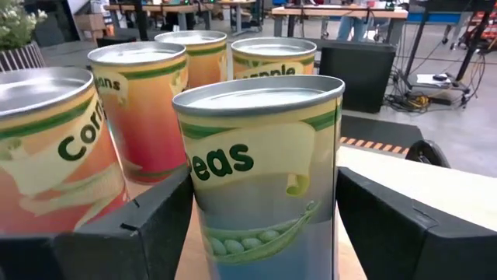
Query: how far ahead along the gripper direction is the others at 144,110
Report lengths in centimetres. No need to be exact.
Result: 8 centimetres.
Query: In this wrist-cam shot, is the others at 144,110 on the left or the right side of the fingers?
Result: Left.
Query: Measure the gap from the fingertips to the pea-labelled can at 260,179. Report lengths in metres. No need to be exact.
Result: 0.03 metres.
